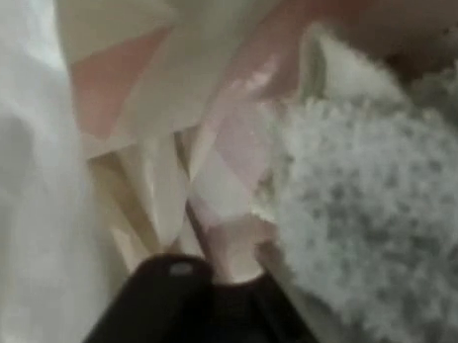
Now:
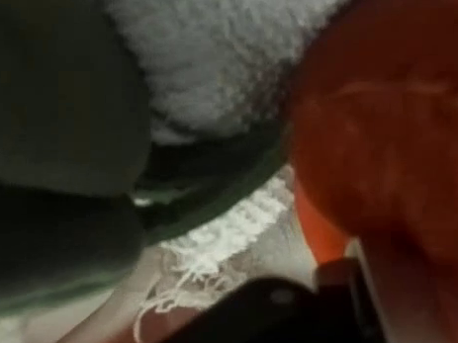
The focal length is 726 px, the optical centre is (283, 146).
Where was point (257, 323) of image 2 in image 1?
on the gripper
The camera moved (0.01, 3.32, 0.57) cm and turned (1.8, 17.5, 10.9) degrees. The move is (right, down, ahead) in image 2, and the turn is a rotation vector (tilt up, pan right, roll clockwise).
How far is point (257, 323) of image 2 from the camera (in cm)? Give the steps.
Match in image 1: it moves with the camera, so can't triangulate
Depth by eye ≈ 11.1 cm
